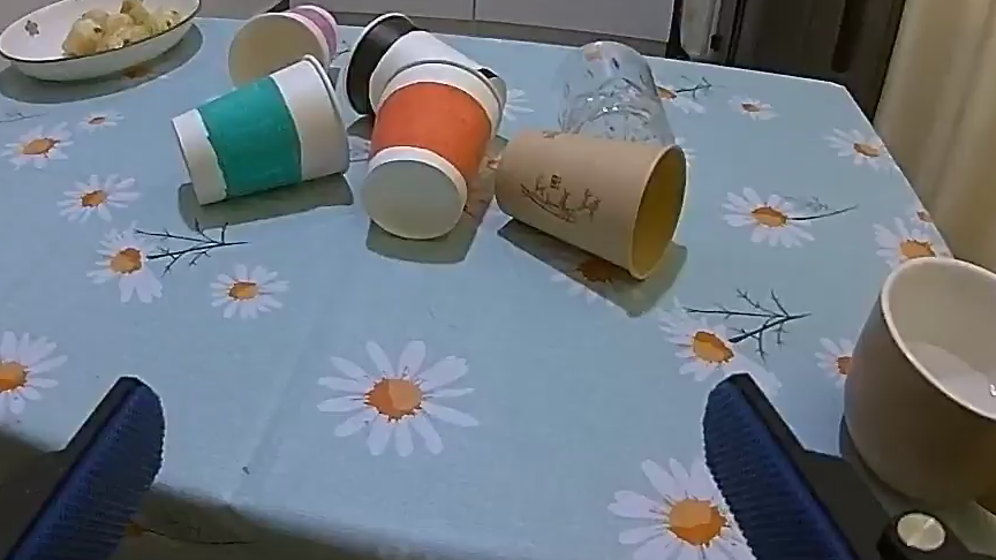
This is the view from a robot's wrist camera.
width (the teal-sleeved cup at (x=266, y=134)) ... 0.062 m
required jaw opening for the orange-sleeved cup at (x=439, y=113) ... 0.060 m
deeper of the orange-sleeved cup at (x=439, y=113) and the beige mug ... the orange-sleeved cup
